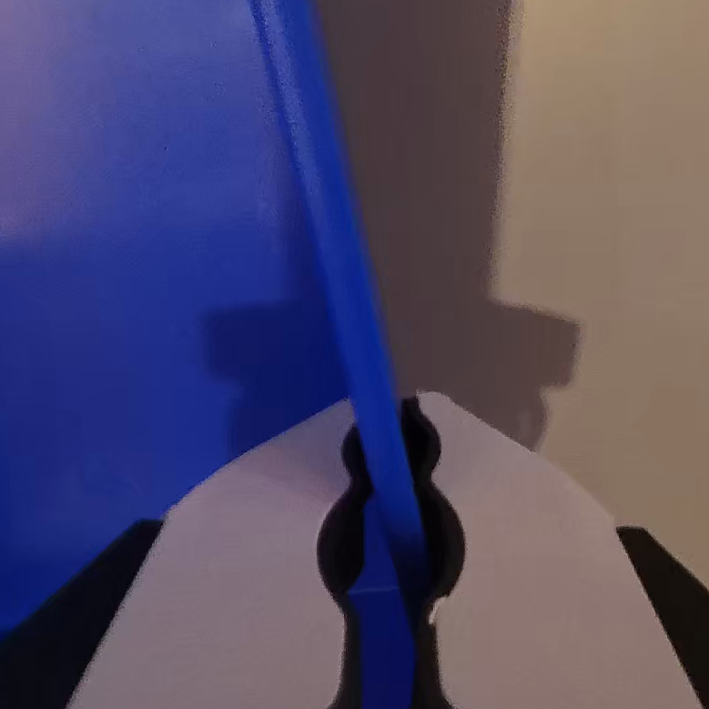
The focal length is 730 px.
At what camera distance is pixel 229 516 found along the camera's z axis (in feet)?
0.310

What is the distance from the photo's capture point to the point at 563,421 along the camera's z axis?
0.196 m

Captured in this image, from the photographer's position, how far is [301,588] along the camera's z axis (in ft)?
0.269

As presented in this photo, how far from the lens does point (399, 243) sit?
182mm

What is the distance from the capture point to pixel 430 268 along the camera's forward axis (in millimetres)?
183

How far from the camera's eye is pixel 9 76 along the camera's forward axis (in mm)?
172

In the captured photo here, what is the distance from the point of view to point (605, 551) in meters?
0.087

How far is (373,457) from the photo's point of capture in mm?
96

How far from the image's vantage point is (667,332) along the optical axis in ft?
0.601
